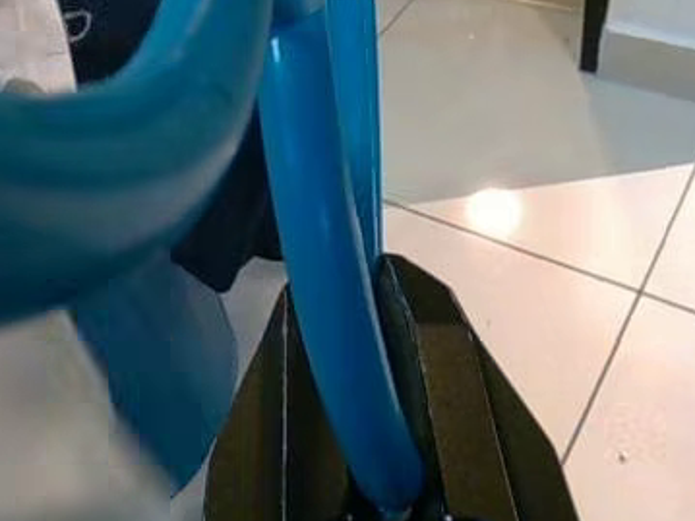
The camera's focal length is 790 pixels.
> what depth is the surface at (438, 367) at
8.0 cm.
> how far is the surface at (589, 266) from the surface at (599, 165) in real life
15.7 cm.
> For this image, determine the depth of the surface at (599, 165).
105.8 cm.
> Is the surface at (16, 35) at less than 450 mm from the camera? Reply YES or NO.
YES.
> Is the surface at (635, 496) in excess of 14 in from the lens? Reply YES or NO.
YES.
